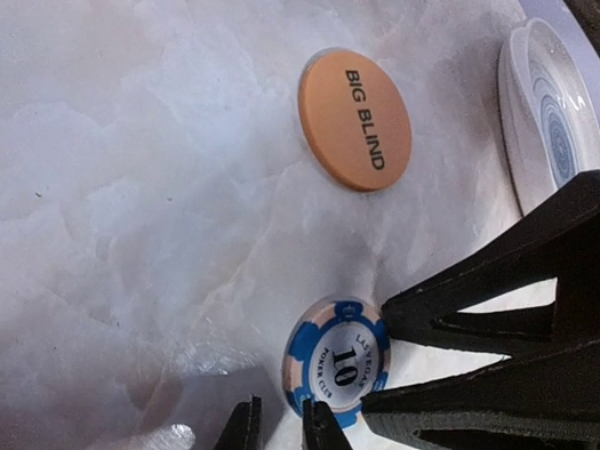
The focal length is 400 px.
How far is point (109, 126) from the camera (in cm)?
8.7
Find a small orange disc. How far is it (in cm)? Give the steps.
Location: (356, 120)
Edges: (332, 51), (378, 189)
Size in pixels = sqrt((378 - 332)^2 + (189 - 51)^2) = 145 px
Physical size ≈ 4.8 cm
Depth = focal length * physical size / size in pixels = 400 * 4.8 / 145 = 13.2 cm
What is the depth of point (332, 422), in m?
0.079
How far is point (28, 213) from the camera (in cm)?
7.5
